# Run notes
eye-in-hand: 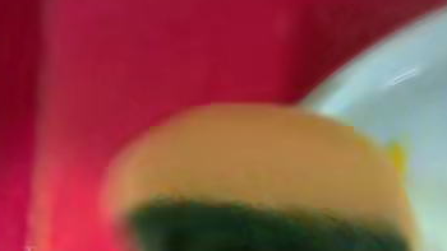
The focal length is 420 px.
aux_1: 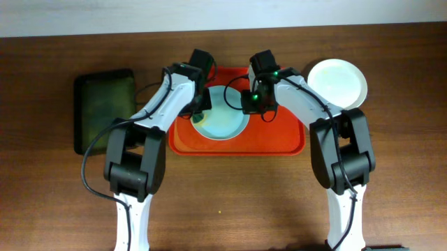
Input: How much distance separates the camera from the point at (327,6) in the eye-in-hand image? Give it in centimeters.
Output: About 10.3cm
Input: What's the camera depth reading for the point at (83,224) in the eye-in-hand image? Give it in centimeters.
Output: About 11.9cm
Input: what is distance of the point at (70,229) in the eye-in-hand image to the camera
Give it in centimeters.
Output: About 12.0cm
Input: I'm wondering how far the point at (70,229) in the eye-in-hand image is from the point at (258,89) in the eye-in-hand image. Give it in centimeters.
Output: About 6.8cm
